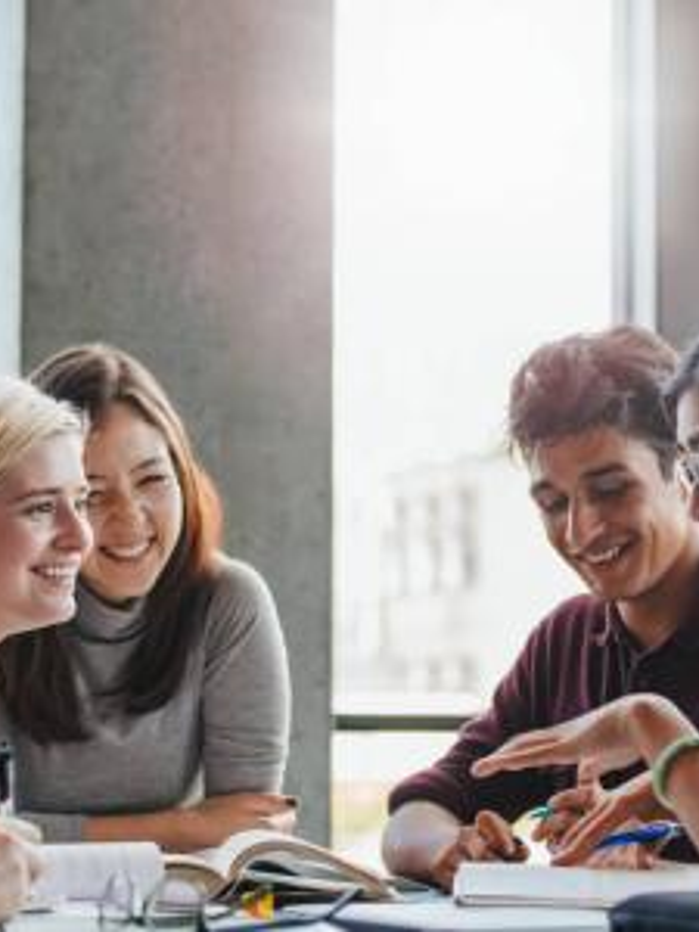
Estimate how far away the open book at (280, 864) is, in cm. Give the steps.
Edges: (168, 872), (372, 872)
Actual size ≈ 22.5 cm
Apparent size = 372 − 168 = 204 px
Focal length ≈ 2130 px
Distance from the camera = focal length × actual size / apparent size = 2130 × 22.5 / 204 = 234.9 cm
